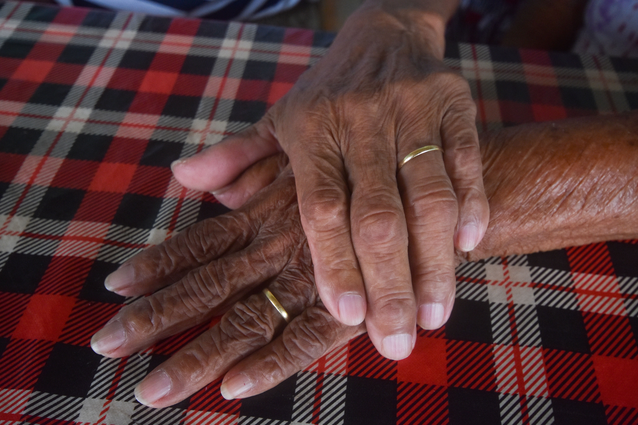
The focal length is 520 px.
The camera is separated from the gold band ring at (418, 153) by 8.8 inches.
Along the camera's viewing axis, the spot at (399, 167) is 8.8 inches out.
The distance from the spot at (393, 317) to the gold band ring at (418, 153) is 2.8 inches.
The estimated depth of the spot at (393, 317) from the camera is 7.9 inches.
Along the camera's viewing axis, the spot at (439, 105) is 9.4 inches out.
The distance between the camera and the spot at (340, 256) comes out to 8.2 inches.
